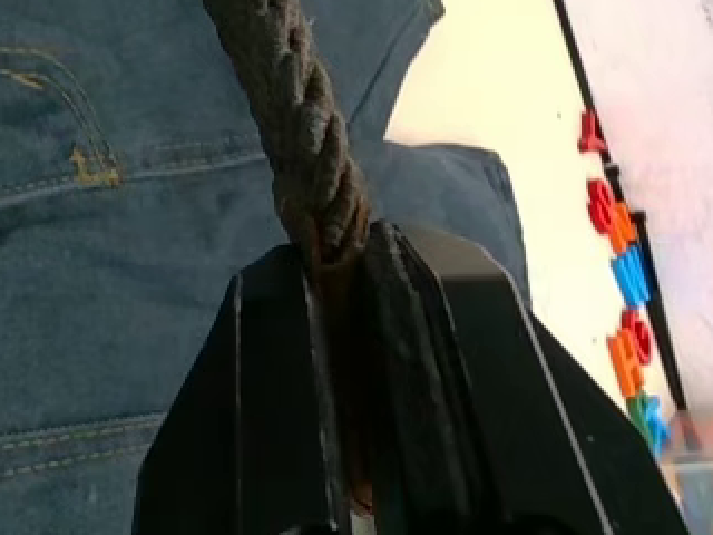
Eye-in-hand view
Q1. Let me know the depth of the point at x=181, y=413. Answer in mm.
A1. 69

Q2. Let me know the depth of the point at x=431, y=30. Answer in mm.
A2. 503

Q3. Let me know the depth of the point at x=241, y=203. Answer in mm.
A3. 297

